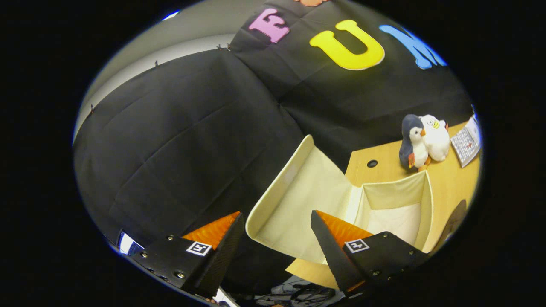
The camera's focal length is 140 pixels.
A string stretched from the spot at pixel <337, 125> to the spot at pixel <266, 76> would measure five hundred eighty-six millimetres.
The image puts the spot at pixel <332, 86> at a depth of five hundred ninety-seven millimetres.
The difference in camera distance, the spot at pixel <349, 134> minus the spot at pixel <298, 71>, is one hundred seventeen millimetres.
The vector from the spot at pixel <309, 108> to the spot at pixel <349, 134> has a length of three hundred seven millimetres.
The distance between the lens and the spot at pixel <305, 101> is seven hundred seventy-three millimetres.
Judging by eye, the spot at pixel <266, 76> is seven hundred seventy-four millimetres from the camera.
Looking through the camera, the spot at pixel <309, 108> is about seven hundred ninety-four millimetres away.
